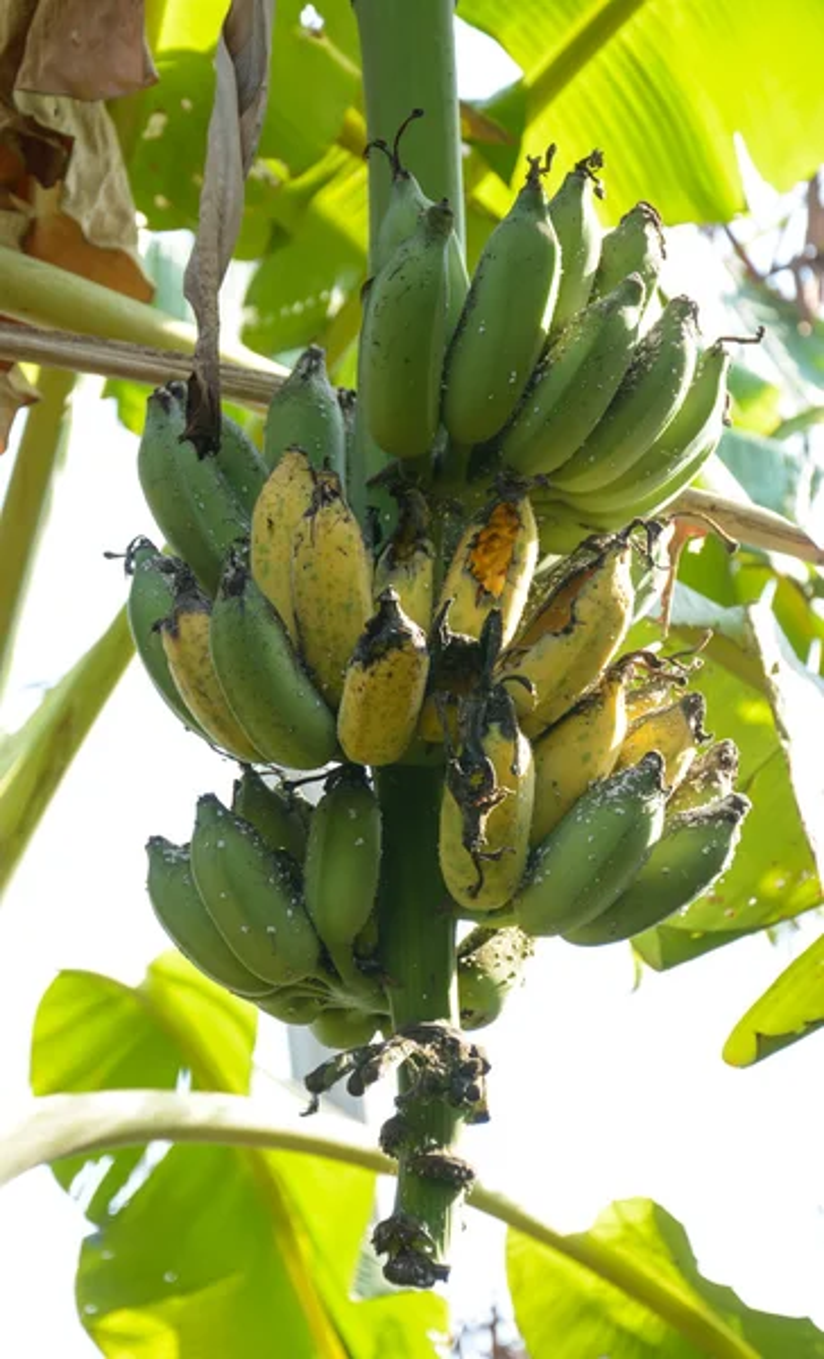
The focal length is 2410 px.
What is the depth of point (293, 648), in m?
0.964
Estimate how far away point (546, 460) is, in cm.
99.8
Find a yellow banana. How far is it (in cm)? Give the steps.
Pixel: (329, 585)
Edge pixels: (329, 472), (333, 705)
Span in the image = √((333 - 329)² + (705 - 472)²) = 233 px
True span ≈ 9.3 cm
Depth = focal length · true span / span in the image = 2410 · 9.3 / 233 = 96.2 cm
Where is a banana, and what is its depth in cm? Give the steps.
Pixel: (503, 318)
Edge pixels: (465, 445), (548, 155)
Span in the image = √((548 - 465)² + (445 - 155)²) = 302 px
True span ≈ 12.3 cm
Depth = focal length · true span / span in the image = 2410 · 12.3 / 302 = 98.2 cm
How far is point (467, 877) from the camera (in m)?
0.933
